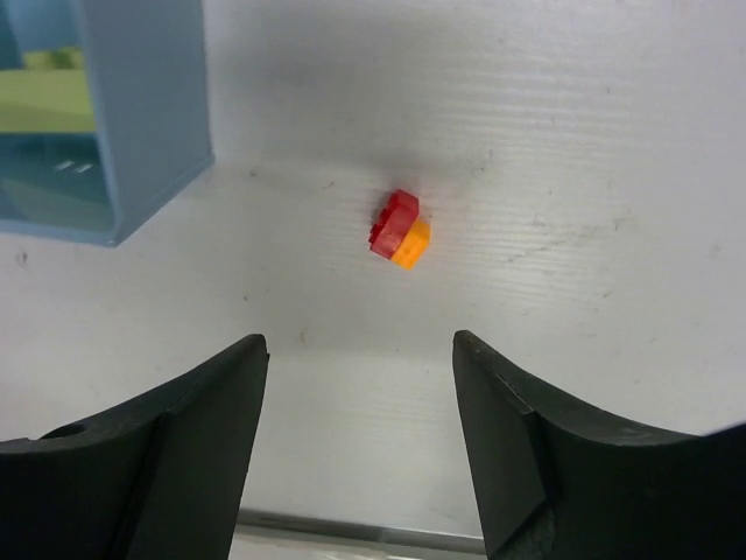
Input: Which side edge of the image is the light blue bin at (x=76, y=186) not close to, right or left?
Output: right
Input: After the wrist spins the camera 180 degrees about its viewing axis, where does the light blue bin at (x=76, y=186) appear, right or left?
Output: right
